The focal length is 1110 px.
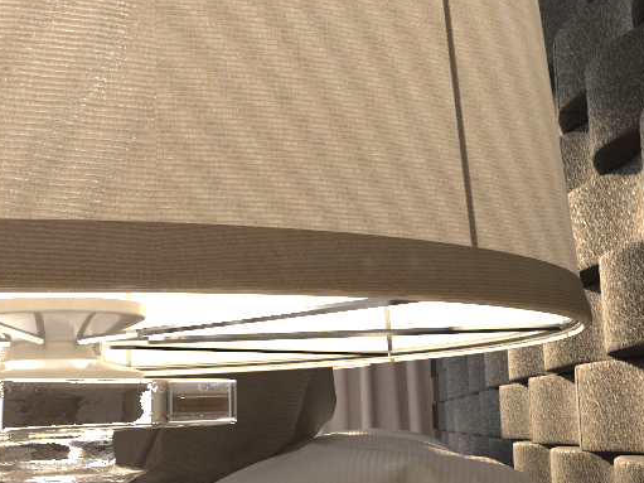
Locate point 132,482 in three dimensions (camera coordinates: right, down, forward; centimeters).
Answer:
(-24, 30, 144)

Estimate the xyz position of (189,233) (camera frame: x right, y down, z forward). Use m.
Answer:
(-0.03, 0.00, 0.29)

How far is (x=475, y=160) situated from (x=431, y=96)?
0.03 metres

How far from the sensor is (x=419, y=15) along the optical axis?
1.14 feet

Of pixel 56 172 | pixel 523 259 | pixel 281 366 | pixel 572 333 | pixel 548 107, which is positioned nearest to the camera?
pixel 56 172

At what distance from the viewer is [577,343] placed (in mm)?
1359

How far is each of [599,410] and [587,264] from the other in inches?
6.3

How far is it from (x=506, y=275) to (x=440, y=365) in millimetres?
3668

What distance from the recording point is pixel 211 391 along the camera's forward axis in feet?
1.59

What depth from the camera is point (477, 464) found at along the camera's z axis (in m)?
1.23

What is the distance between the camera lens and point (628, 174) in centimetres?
112

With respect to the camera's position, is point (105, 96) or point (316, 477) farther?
point (316, 477)

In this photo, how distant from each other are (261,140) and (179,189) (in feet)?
0.09

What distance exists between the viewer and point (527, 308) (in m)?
0.36

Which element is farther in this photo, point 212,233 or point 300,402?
point 300,402

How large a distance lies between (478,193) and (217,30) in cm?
10

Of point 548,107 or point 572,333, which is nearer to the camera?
point 548,107

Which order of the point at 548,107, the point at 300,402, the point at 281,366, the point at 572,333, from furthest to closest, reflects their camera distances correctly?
the point at 300,402
the point at 281,366
the point at 572,333
the point at 548,107

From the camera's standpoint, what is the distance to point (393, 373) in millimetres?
4467

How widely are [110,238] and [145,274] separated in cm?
1

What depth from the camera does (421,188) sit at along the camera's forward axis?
33 cm

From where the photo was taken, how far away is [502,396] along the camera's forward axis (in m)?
2.02

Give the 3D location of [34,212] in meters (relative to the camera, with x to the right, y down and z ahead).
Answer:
(-0.07, -0.01, 0.28)
